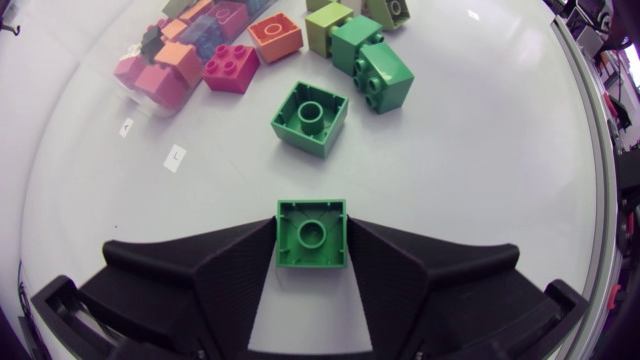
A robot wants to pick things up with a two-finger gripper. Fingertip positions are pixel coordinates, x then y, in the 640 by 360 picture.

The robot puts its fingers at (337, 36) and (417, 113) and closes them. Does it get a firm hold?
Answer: No

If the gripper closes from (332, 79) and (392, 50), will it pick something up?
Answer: Yes

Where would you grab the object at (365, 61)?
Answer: [[331, 83], [400, 57]]

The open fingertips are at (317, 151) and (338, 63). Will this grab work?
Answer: No

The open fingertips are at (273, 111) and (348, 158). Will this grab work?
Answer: Yes

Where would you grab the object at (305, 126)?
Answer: [[274, 110], [354, 144]]

